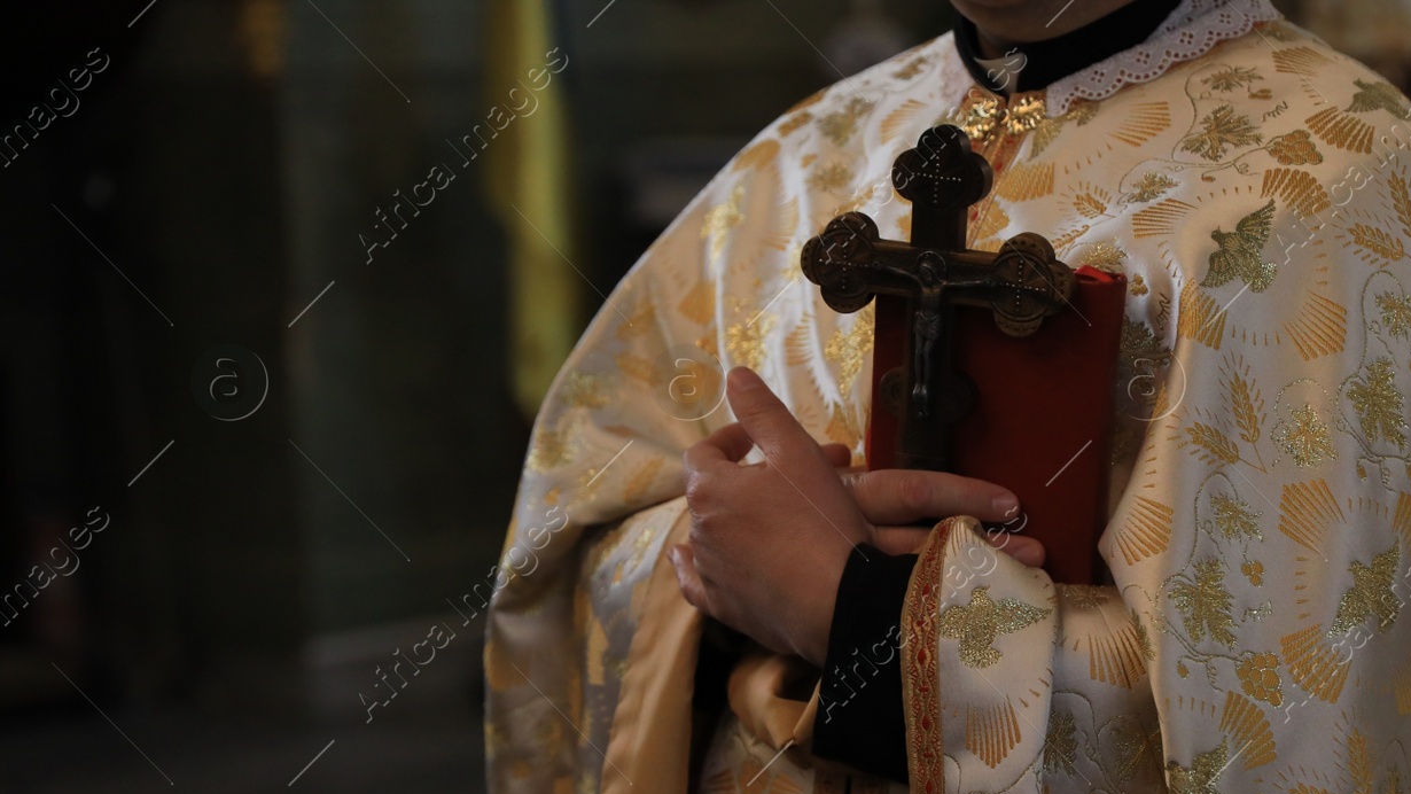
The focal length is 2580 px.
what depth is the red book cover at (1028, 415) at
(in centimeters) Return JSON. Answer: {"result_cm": 121.3}
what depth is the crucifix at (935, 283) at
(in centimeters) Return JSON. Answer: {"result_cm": 121.0}
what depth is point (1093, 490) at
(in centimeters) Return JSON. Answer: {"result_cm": 121.4}
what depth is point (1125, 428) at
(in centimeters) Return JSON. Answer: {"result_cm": 124.0}
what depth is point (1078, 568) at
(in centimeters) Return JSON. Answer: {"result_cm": 122.7}
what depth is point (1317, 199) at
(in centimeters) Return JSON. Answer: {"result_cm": 121.3}
